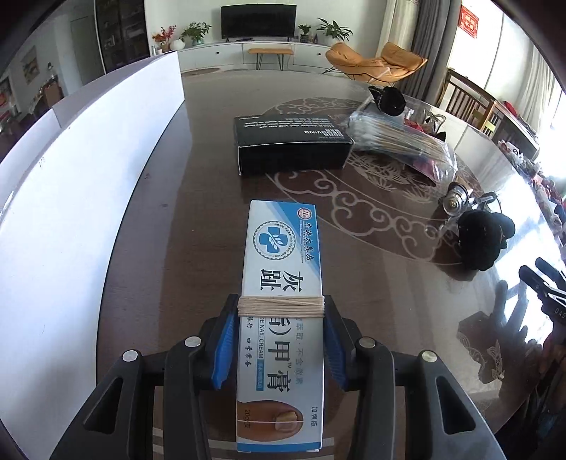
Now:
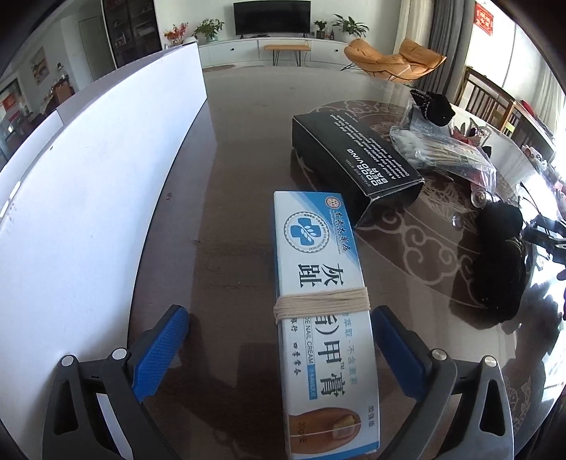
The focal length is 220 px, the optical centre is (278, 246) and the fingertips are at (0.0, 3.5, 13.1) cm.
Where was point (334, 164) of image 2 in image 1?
[283, 154]
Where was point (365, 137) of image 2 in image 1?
[313, 126]
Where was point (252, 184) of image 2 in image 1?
[225, 175]
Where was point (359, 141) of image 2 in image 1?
[308, 129]
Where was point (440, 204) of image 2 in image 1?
[378, 176]
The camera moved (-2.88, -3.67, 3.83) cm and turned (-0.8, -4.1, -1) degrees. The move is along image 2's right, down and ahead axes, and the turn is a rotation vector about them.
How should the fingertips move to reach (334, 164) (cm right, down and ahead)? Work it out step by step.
In image 1: (283, 154)
Lens distortion: too large to triangulate
Depth ≈ 13.7 cm
Right of the camera ≈ 3.8 cm
Down from the camera ≈ -5.5 cm
Offset = (right, down, depth) - fingertips = (3.8, -5.5, 13.7) - (0.0, 3.5, 13.1) = (3.8, -9.0, 0.6) cm
If I closed now, would that point be between the fingertips? no
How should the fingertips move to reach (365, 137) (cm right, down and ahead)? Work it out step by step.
In image 1: (313, 126)
Lens distortion: too large to triangulate
Depth ≈ 14.9 cm
Right of the camera ≈ 6.9 cm
Down from the camera ≈ -8.6 cm
Offset = (right, down, depth) - fingertips = (6.9, -8.6, 14.9) - (0.0, 3.5, 13.1) = (6.9, -12.1, 1.8) cm
If I closed now, would that point be between the fingertips? no
